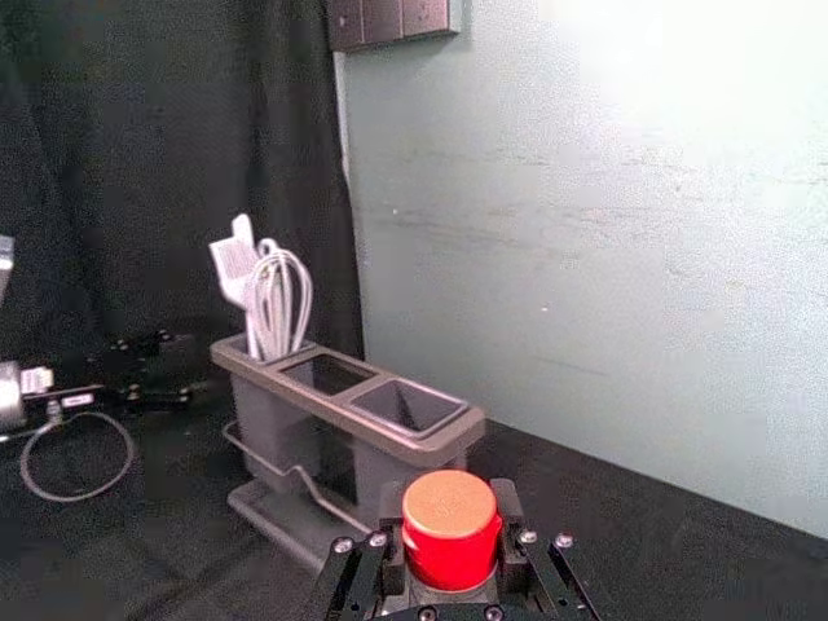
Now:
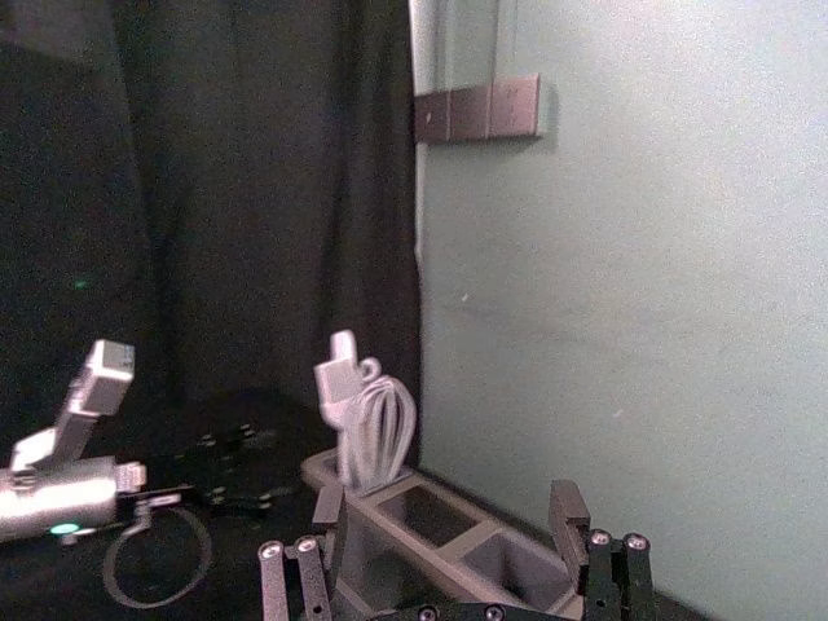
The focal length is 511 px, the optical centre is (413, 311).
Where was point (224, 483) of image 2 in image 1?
[139, 380]
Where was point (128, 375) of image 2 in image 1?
[8, 264]
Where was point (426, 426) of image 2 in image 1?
[368, 340]
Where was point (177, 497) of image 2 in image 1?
[90, 397]
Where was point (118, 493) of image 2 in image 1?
[24, 394]
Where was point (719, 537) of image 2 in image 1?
[637, 412]
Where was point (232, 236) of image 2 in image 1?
[142, 156]
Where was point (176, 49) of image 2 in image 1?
out of view
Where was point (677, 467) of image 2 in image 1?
[598, 353]
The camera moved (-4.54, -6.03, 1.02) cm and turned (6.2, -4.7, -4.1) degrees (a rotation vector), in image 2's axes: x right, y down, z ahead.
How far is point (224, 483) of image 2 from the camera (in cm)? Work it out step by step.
Same point in image 1: (139, 380)
Lens distortion: small
With the camera's turn undone = (139, 380) rotated by (-6.2, 4.7, 4.1) degrees = (180, 415)
Shift in y = 415 − 483 = -68 px
Pixels from centre = 415 − 311 = 104 px
Depth = (focal length × move down − pixels from centre × move ahead) ÷ shift = (511 × (-6.03) − 104 × 1.02) ÷ (-68) = (-3081.33 − 106.08) ÷ (-68) = -3187.41 ÷ (-68) = 46.9 cm
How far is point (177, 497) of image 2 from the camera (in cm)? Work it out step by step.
Same point in image 1: (90, 397)
Lens distortion: small
With the camera's turn undone = (90, 397) rotated by (-6.2, 4.7, 4.1) degrees = (133, 428)
Shift in y = 428 − 497 = -69 px
Pixels from centre = 428 − 311 = 117 px
Depth = (focal length × move down − pixels from centre × move ahead) ÷ shift = (511 × (-6.03) − 117 × 1.02) ÷ (-69) = (-3081.33 − 119.34) ÷ (-69) = -3200.67 ÷ (-69) = 46.4 cm
